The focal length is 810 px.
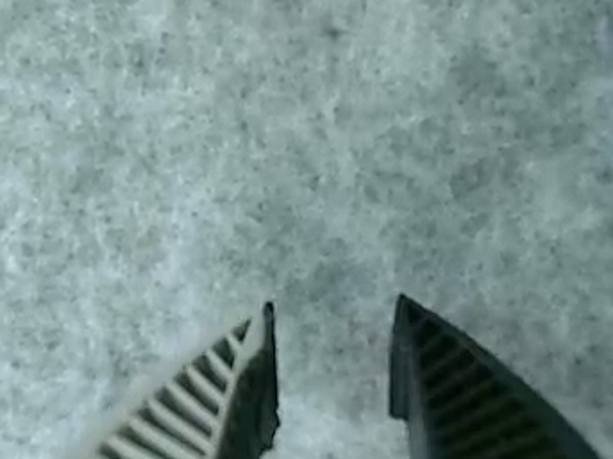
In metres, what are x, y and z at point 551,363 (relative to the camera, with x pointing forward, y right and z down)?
(0.124, 0.038, 0.021)

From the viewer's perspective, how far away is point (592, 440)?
12.5 cm

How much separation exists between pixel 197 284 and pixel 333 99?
37 millimetres

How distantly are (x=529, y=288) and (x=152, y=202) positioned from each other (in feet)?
0.199

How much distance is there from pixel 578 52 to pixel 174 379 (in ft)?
0.240

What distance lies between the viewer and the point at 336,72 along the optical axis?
0.401ft

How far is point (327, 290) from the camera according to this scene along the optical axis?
128 mm

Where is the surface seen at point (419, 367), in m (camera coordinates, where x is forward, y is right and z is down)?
(0.110, 0.015, 0.019)

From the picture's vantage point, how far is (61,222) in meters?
0.133

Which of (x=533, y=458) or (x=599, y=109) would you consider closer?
(x=533, y=458)

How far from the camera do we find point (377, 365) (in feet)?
0.423

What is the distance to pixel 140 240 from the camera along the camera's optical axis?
0.131m

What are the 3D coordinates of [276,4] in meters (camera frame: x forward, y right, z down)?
(0.122, -0.005, -0.034)

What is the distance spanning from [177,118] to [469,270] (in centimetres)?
5.1

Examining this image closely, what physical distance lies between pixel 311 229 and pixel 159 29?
3.8 cm

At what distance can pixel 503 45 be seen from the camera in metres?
0.118

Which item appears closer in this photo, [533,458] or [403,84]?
[533,458]

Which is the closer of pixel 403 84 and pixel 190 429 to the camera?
pixel 190 429

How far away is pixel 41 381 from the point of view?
0.453 ft

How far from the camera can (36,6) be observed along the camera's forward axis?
0.128 metres
